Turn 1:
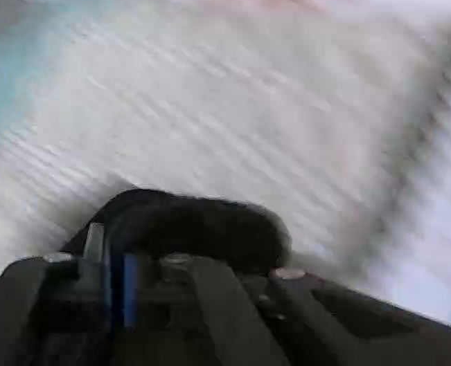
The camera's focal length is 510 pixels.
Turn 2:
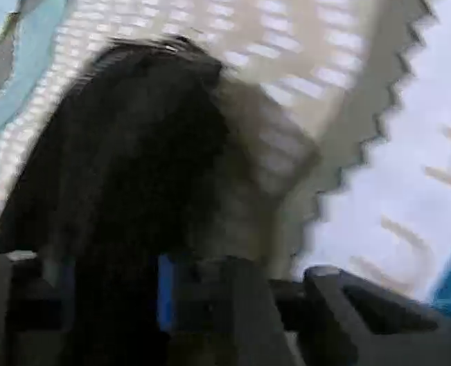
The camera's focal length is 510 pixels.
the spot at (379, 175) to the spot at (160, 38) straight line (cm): 15.3
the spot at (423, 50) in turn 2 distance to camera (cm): 15.6
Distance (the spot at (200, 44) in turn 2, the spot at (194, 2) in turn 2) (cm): 3.5
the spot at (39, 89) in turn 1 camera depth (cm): 37.6
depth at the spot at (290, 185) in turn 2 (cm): 17.2
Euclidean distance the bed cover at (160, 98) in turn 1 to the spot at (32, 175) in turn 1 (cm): 10.2
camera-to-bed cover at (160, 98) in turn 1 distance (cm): 31.0
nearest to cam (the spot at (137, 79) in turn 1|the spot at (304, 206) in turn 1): spot at (304, 206) in turn 1
